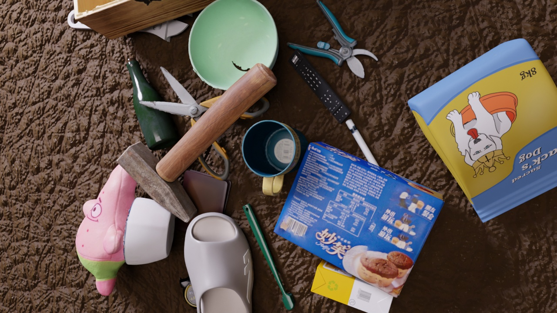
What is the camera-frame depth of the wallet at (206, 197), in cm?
71.6
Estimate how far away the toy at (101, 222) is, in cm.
71.6
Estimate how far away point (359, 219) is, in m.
0.568
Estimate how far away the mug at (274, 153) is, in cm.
62.8
